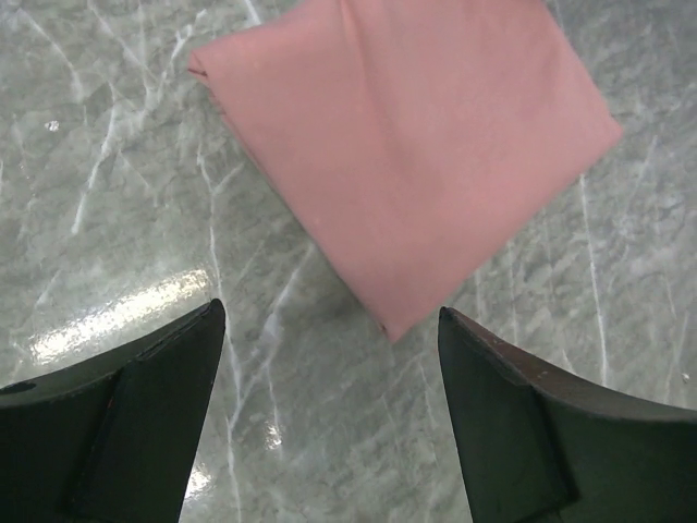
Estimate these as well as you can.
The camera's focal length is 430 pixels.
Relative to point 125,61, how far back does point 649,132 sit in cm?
about 10.1 centimetres

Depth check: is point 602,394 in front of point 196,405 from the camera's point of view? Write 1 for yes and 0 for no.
1

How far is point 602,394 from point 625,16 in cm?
about 43.6 centimetres

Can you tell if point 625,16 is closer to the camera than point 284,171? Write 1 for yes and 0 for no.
0

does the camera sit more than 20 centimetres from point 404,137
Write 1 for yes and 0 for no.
1

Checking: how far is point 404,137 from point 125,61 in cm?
about 18.6 centimetres

